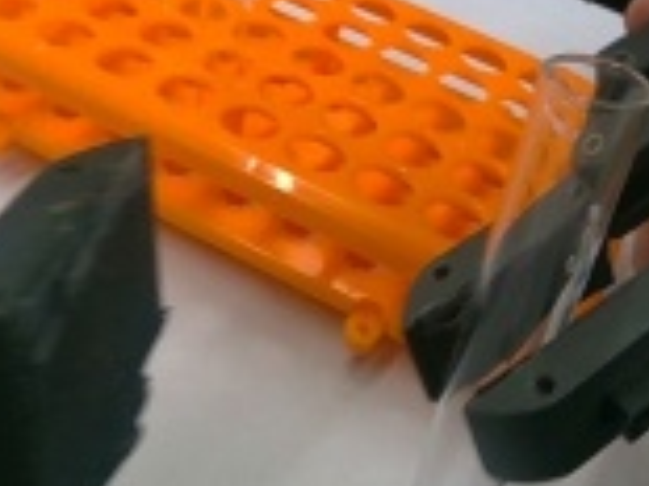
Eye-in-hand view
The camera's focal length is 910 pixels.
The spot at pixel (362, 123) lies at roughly 28.6 centimetres from the camera.
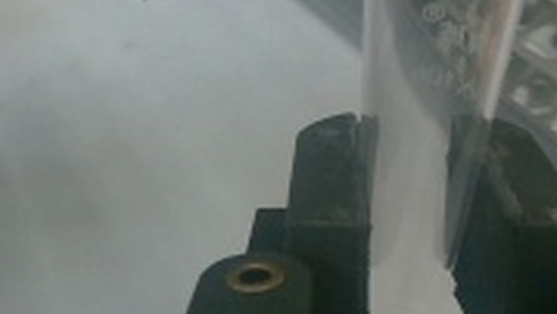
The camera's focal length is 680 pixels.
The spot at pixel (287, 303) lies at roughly 6.8 centimetres from the camera.
